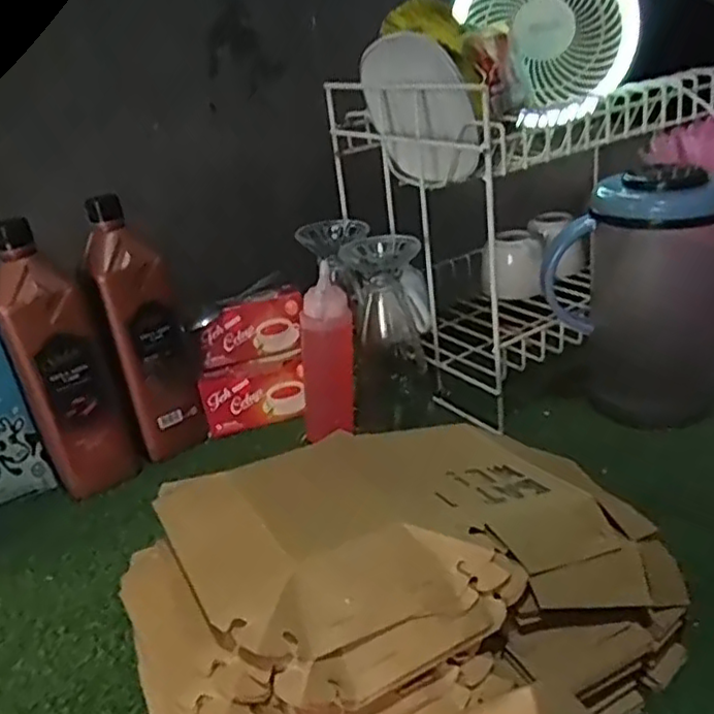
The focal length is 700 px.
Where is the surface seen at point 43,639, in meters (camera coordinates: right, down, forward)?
(-0.233, 0.210, 0.520)

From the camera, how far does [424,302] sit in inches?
30.40

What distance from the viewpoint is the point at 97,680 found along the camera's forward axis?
1.561 feet

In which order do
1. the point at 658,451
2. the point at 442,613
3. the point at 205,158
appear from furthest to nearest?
the point at 205,158
the point at 658,451
the point at 442,613

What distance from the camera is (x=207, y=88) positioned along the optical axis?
1.97m

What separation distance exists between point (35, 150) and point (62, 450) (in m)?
1.38

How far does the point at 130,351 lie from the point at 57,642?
270 millimetres

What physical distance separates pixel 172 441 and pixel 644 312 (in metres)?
0.55

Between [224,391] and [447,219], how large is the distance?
17.30 inches

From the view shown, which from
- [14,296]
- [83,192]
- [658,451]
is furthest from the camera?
[83,192]

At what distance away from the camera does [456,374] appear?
71.8cm

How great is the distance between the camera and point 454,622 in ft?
1.21

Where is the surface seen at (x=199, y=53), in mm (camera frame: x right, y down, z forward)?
(-428, -826, 1903)

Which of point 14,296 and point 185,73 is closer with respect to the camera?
point 14,296

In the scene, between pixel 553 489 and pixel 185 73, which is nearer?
pixel 553 489

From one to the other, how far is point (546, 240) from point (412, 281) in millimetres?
233

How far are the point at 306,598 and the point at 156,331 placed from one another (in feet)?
1.30

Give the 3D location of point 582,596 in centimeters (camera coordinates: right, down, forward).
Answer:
(12.9, 13.8, 40.2)

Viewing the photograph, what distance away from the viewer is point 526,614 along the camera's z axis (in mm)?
392

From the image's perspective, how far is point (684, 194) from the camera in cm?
56.1

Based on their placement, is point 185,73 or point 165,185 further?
point 185,73

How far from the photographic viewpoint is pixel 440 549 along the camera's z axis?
1.287 feet

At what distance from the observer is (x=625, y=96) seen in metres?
0.73
